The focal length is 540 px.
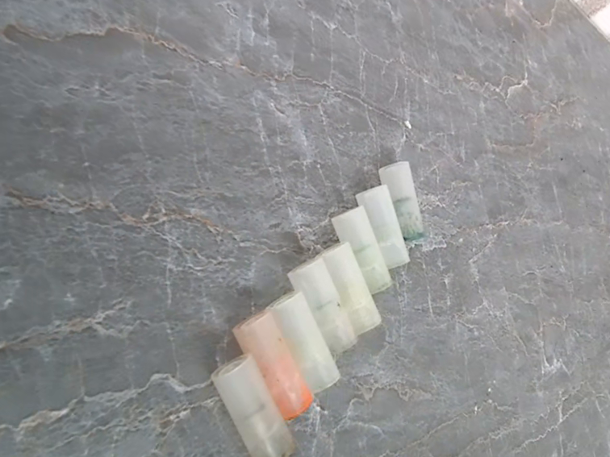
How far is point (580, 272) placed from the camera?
1.221ft

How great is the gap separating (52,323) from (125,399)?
3.0 centimetres

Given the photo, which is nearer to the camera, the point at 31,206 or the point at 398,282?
the point at 31,206

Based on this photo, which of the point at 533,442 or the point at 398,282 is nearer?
the point at 398,282

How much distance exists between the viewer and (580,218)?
38.9 centimetres

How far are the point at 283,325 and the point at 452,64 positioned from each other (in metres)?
0.202

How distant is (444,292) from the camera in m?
0.277

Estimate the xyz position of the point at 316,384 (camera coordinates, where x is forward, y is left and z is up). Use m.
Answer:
(0.202, -0.006, -0.054)

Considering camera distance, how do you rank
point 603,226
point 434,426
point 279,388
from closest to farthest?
point 279,388, point 434,426, point 603,226

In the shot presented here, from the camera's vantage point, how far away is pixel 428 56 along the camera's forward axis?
12.24 inches

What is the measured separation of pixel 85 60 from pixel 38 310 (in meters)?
0.078

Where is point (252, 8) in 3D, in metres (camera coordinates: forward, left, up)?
(0.240, 0.020, 0.087)

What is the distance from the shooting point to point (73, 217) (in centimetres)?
18.1

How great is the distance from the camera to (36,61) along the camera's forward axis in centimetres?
18.5

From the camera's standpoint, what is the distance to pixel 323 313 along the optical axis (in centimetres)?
21.2

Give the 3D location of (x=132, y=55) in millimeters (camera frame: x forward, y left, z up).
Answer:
(204, 58, 56)

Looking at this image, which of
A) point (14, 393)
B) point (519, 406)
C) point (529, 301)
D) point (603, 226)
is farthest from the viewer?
point (603, 226)

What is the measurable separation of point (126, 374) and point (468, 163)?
21.9 centimetres

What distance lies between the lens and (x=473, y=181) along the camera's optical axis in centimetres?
31.2

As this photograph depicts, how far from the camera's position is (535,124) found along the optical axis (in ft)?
1.226

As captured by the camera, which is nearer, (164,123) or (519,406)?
(164,123)

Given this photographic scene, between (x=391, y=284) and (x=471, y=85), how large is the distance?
147 millimetres

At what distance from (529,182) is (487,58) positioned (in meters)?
0.083
